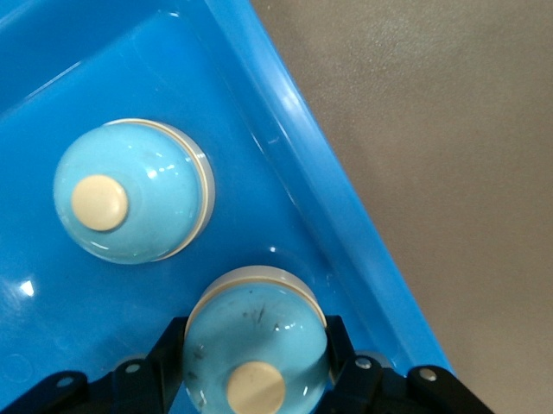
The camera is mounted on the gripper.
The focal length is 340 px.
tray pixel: (x=285, y=154)
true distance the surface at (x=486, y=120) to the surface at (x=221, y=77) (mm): 124
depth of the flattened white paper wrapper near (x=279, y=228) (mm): Not in frame.
